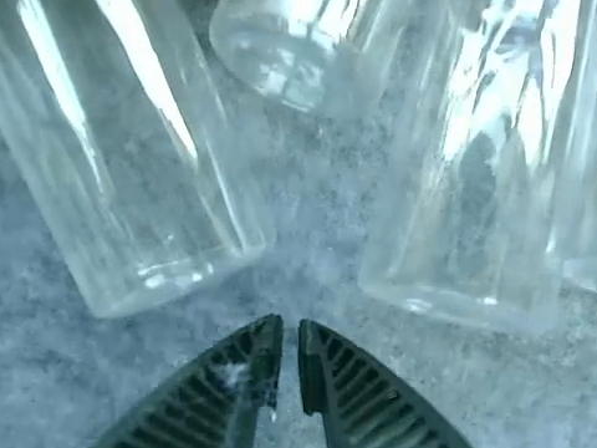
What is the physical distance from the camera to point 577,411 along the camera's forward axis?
0.450 ft

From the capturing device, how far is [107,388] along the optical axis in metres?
0.135

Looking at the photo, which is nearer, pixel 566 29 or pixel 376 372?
pixel 376 372

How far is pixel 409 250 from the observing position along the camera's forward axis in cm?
14.3

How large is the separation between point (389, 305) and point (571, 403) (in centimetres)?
5.2

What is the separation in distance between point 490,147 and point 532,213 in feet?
0.068

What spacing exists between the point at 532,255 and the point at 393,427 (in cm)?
7.3

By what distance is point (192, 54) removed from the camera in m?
0.150

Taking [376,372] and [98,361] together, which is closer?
[376,372]

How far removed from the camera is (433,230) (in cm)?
14.4

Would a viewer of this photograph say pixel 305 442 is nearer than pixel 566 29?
Yes

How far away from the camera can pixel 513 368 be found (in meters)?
0.139

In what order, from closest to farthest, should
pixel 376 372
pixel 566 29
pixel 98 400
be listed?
pixel 376 372
pixel 98 400
pixel 566 29

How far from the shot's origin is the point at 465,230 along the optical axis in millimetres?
144

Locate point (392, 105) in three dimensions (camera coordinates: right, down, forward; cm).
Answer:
(2.5, -3.2, 15.0)

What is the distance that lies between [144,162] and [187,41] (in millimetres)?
35

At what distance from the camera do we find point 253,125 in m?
0.147

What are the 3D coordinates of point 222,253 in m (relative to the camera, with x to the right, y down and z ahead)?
(-0.019, 0.007, 0.141)

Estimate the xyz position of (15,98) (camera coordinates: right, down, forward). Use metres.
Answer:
(-0.071, -0.031, 0.146)

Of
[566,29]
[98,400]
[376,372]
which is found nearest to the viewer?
[376,372]

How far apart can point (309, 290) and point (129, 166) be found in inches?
2.16

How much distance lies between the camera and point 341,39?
15.3 centimetres

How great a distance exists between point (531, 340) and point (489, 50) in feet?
0.260
